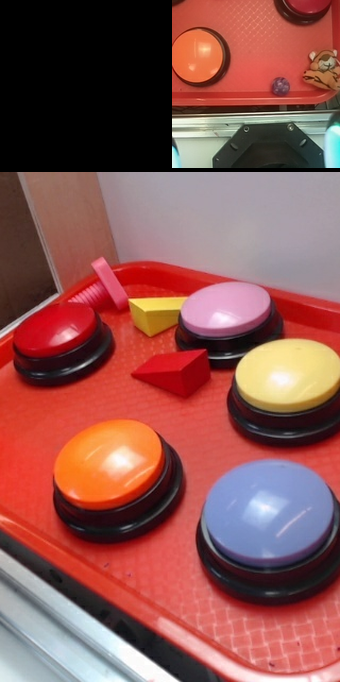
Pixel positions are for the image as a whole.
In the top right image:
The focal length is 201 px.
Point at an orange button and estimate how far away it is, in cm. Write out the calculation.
Position in the image: (197, 56)
Edges: (186, 30), (212, 83)
Size in pixels = sqrt((212 - 186)**2 + (83 - 30)**2) = 59 px
Actual size ~ 8.1 cm
Distance from the camera = focal length * actual size / size in pixels = 201 * 8.1 / 59 = 27.6 cm
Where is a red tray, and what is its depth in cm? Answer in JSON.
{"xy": [252, 19], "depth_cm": 30.8}
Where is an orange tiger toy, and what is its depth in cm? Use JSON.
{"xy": [323, 70], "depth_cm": 28.4}
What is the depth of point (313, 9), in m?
0.280
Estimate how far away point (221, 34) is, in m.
0.306
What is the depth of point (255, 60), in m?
0.306
